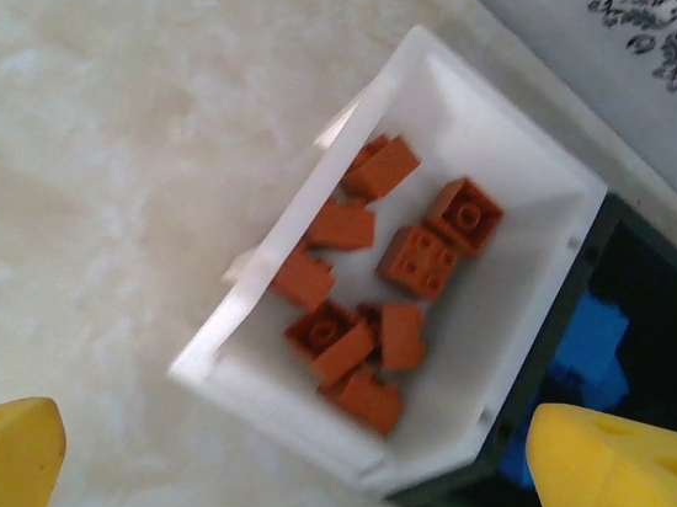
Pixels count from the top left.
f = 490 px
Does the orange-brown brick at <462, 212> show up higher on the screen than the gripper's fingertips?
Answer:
Yes.
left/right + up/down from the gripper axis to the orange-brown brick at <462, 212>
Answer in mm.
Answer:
Right: 94 millimetres, down: 28 millimetres.
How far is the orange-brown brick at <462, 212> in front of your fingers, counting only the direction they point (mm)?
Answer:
186 millimetres.
